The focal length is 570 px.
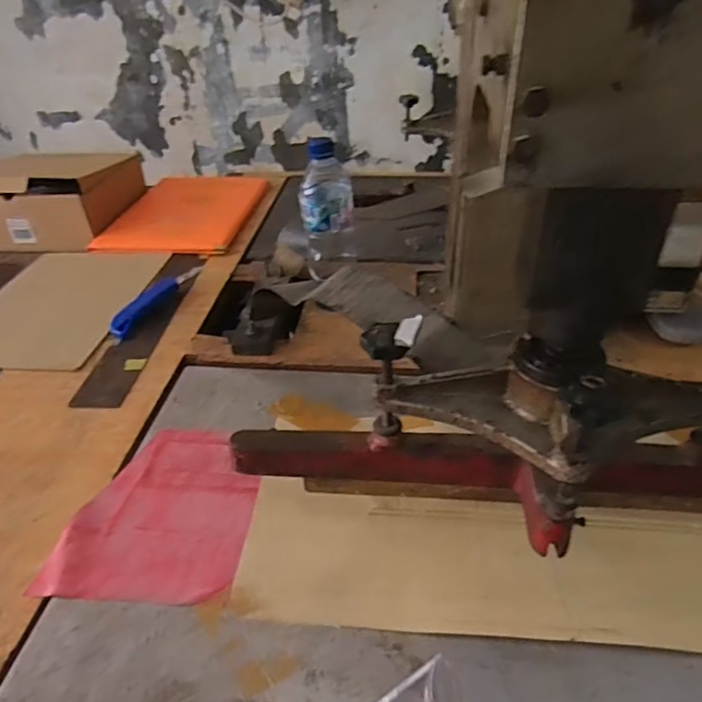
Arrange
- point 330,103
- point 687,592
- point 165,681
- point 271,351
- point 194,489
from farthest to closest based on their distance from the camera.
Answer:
point 330,103 → point 271,351 → point 194,489 → point 687,592 → point 165,681

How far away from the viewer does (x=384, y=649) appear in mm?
410

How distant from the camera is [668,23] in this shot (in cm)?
24.9

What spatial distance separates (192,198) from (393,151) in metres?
0.78

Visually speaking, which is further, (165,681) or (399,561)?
(399,561)

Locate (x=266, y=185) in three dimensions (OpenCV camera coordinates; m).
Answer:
(-0.181, -0.354, 1.210)

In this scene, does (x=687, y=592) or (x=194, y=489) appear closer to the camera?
(x=687, y=592)

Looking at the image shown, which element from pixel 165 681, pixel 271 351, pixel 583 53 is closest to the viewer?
pixel 583 53

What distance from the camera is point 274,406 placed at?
635 millimetres

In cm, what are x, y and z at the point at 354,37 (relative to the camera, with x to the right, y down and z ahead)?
(0.9, -86.2, 155.7)

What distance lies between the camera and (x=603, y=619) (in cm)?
41.8

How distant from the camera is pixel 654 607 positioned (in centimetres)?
43.0

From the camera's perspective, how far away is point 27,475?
566 millimetres

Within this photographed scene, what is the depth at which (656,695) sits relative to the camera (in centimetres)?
37.8

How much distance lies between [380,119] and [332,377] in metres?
1.24

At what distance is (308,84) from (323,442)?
1.47 m

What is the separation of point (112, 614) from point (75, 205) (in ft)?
2.45

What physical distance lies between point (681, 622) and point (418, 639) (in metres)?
0.20

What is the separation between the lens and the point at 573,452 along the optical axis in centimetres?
35.7

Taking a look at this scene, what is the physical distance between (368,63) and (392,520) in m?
1.45

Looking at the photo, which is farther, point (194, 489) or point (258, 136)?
point (258, 136)

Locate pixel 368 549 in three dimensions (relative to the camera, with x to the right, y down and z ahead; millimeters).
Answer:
(14, 167, 478)

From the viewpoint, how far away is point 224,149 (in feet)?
5.86
